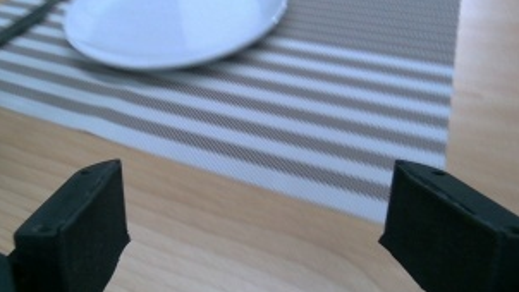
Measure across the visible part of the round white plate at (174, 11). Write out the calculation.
Real size ≈ 19.7 cm
Edge pixels: (63, 22), (286, 1)
Size in the image = √((286 − 63)² + (22 − 1)²) = 224 px
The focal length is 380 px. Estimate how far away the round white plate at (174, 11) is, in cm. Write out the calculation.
Distance from the camera = focal length × real size ÷ size in the image = 380 × 19.7 ÷ 224 = 33.4 cm
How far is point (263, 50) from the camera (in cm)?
30.6
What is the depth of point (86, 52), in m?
0.295
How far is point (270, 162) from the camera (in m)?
0.231
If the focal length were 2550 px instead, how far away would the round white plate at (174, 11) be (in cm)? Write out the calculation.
Distance from the camera = focal length × real size ÷ size in the image = 2550 × 19.7 ÷ 224 = 224.3 cm
